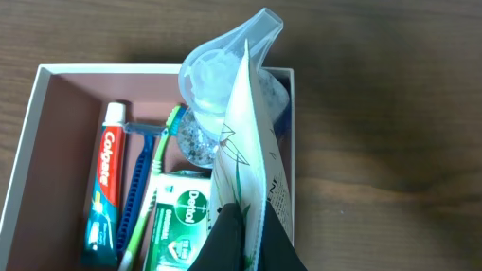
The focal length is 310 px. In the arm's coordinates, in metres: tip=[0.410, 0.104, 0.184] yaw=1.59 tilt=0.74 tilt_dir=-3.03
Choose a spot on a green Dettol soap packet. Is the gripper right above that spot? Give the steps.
Green Dettol soap packet: pixel (179, 234)
Spot straight below the gripper: (264, 216)
Gap right in the image ≈ -0.068 m
Gap up in the image ≈ -0.014 m
Image right, in the arm's axes = (cos(yaw), sin(yaw)) = (cos(1.59), sin(1.59)) = (-0.019, 1.000)
Image up, in the arm's axes = (-sin(yaw), cos(yaw)) = (-1.000, -0.019)
Move = gap right · image right + gap up · image up = -0.068 · (-0.019, 1.000) + (-0.014) · (-1.000, -0.019) = (0.015, -0.068) m
Goal = tip + move = (0.410, 0.104) + (0.015, -0.068) = (0.425, 0.036) m
Distance to move = √(0.015² + (-0.068)²) = 0.070 m
Lined up (within 0.02 m)? 0.070 ≥ 0.02, so no
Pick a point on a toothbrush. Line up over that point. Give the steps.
Toothbrush: pixel (146, 207)
Spot straight below the gripper: (264, 216)
Gap right in the image ≈ -0.107 m
Gap up in the image ≈ 0.007 m
Image right, in the arm's axes = (cos(yaw), sin(yaw)) = (cos(1.59), sin(1.59)) = (-0.019, 1.000)
Image up, in the arm's axes = (-sin(yaw), cos(yaw)) = (-1.000, -0.019)
Move = gap right · image right + gap up · image up = -0.107 · (-0.019, 1.000) + 0.007 · (-1.000, -0.019) = (-0.005, -0.107) m
Goal = tip + move = (0.410, 0.104) + (-0.005, -0.107) = (0.405, -0.003) m
Distance to move = √((-0.005)² + (-0.107)²) = 0.107 m
Lined up to begin with (within 0.02 m)? 0.107 ≥ 0.02, so no
